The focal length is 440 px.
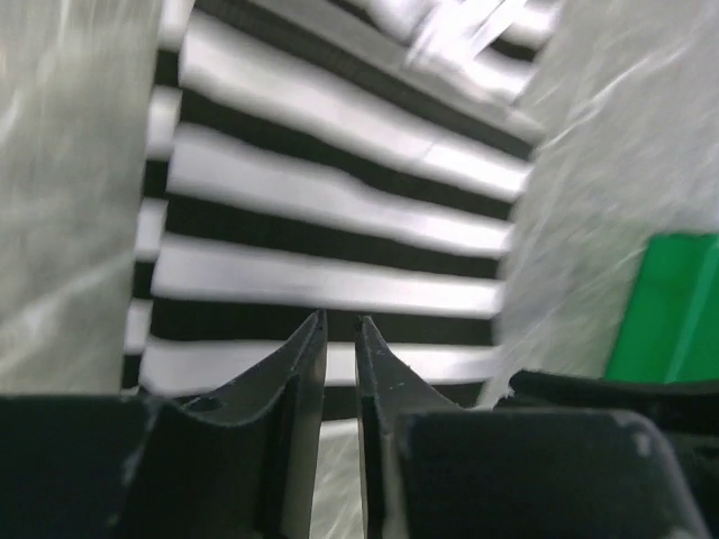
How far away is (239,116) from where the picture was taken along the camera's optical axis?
6.80 inches

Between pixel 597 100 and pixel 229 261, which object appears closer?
pixel 229 261

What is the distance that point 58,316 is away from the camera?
0.521 ft

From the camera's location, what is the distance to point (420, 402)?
0.079 meters

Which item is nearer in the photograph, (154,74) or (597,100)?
(154,74)

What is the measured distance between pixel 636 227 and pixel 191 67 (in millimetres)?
434

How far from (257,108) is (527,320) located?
0.896 feet

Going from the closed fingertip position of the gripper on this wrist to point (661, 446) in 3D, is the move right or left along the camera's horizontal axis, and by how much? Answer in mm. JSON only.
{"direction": "right", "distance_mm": 28}

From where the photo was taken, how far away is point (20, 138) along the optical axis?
0.456 ft

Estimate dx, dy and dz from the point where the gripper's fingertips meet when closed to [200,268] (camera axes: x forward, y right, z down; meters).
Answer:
(0.036, -0.060, -0.019)

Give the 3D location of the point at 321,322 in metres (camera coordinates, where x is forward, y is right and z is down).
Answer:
(0.136, -0.011, 0.016)

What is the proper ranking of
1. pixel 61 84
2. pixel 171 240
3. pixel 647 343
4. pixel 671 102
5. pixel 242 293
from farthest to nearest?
pixel 647 343, pixel 671 102, pixel 242 293, pixel 171 240, pixel 61 84

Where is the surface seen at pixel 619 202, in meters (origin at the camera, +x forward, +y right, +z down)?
(0.396, 0.238, -0.063)

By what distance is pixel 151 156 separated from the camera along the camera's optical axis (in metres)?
0.163

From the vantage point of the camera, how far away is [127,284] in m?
0.170

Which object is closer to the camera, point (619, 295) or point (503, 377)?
point (503, 377)

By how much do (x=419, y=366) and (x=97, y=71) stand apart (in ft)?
0.739

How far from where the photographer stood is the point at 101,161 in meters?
0.154

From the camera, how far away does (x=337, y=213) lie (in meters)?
0.217

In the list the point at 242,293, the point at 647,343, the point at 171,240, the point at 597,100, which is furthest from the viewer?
the point at 647,343

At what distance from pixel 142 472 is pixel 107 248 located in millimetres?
152

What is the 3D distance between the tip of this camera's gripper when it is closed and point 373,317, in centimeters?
10.2

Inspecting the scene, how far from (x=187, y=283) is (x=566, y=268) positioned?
312 millimetres

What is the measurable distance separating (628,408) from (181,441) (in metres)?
0.224

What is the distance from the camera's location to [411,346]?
0.273 meters

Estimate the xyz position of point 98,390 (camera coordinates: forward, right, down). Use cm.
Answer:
(17.4, -10.3, 4.7)

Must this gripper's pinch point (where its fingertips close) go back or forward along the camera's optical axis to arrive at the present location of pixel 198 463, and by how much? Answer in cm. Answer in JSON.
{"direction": "back", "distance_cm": 10.6}
